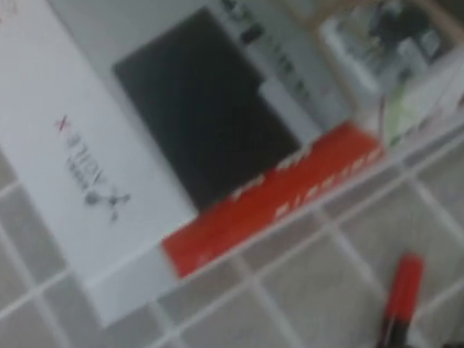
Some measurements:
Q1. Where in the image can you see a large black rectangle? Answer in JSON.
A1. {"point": [196, 107]}

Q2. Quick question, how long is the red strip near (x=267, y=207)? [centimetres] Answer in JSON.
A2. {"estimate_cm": 9.8}

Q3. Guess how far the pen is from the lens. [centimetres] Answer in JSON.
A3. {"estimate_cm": 26.8}

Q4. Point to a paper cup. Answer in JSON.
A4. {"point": null}

